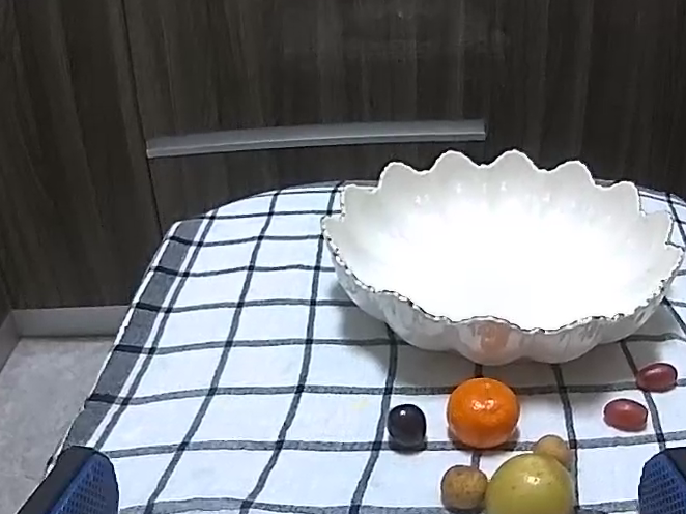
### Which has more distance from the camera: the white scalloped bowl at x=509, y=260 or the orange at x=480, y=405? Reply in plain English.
The white scalloped bowl, it's more distant.

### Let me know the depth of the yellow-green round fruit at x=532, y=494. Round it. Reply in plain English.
12 inches.

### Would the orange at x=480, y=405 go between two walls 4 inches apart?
yes

